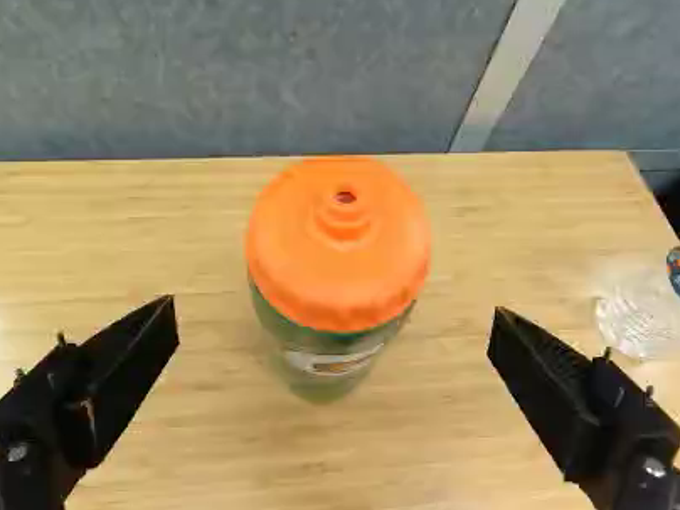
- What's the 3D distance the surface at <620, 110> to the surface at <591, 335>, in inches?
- 10.3 inches
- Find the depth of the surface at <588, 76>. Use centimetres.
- 39.4 centimetres
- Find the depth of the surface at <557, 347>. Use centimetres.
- 15.4 centimetres
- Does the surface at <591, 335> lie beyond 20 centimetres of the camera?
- yes
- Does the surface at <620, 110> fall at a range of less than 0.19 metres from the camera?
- no
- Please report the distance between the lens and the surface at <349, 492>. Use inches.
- 11.4 inches
